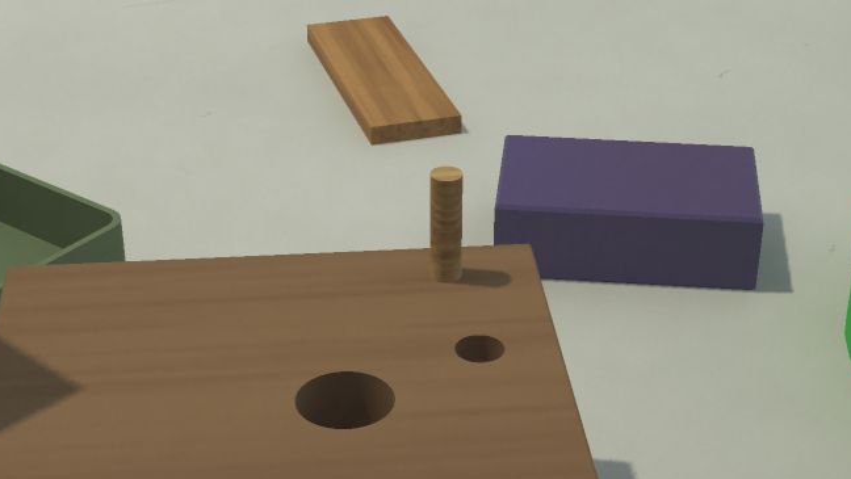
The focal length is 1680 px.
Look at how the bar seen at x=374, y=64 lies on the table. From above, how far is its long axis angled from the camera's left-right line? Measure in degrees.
73
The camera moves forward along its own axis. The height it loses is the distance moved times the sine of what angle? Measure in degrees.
30
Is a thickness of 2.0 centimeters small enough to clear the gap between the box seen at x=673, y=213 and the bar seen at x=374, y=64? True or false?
true
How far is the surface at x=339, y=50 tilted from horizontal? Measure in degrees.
0
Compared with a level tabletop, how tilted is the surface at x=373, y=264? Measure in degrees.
0
